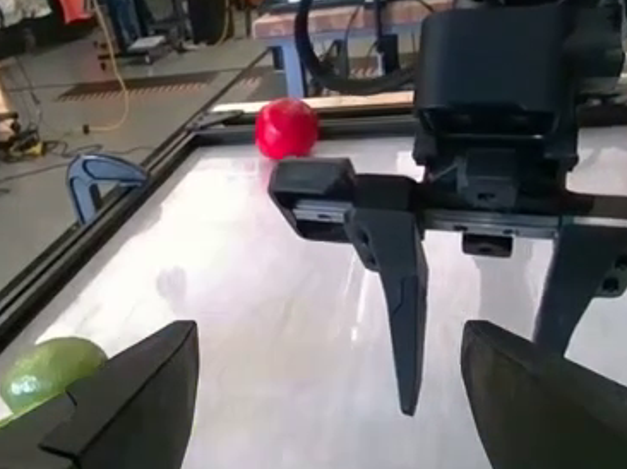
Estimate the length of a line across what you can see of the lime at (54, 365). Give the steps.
Real span ≈ 5.2 cm
Opposite edges: (2, 399), (91, 342)
Apparent span = √((91 - 2)² + (399 - 342)²) = 106 px
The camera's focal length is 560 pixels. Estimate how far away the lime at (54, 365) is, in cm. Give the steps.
Depth = focal length × real span / apparent span = 560 × 5.2 / 106 = 27.5 cm
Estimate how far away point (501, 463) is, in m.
0.091
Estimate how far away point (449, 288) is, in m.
0.366
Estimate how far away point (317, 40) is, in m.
1.596
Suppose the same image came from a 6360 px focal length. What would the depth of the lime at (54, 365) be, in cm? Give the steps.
Depth = focal length × real span / apparent span = 6360 × 5.2 / 106 = 312.0 cm
